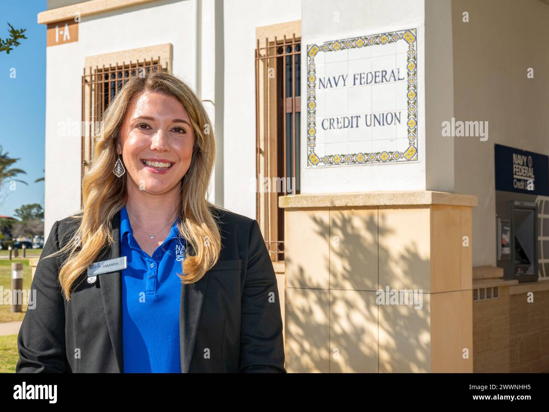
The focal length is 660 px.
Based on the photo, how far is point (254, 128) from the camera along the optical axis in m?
7.61

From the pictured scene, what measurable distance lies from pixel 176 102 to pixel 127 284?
2.15 feet

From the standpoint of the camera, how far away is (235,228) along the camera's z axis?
7.69 feet

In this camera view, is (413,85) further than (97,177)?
Yes

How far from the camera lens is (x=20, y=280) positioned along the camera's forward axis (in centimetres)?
1405

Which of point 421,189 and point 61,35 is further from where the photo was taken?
point 61,35

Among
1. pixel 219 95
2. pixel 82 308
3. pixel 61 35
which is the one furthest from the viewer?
pixel 61 35

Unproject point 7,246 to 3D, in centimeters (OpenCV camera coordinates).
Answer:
(-2551, 388, 6331)

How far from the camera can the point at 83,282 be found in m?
2.23

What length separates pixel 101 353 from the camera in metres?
2.12

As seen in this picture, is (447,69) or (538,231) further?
(538,231)

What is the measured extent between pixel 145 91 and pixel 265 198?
16.8 feet

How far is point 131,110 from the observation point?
2.40m

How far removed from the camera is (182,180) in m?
2.48

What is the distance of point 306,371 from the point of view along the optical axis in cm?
561

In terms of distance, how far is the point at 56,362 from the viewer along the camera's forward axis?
2152 millimetres

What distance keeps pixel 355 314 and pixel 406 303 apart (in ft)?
1.52

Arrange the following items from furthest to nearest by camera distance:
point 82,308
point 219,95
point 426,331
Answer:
point 219,95 > point 426,331 > point 82,308

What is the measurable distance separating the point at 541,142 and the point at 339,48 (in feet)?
14.4

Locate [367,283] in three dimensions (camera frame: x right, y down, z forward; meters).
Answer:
(0.75, 0.62, 5.31)

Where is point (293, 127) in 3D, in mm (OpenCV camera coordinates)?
(211, -849, 7208)

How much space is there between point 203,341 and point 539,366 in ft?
23.3
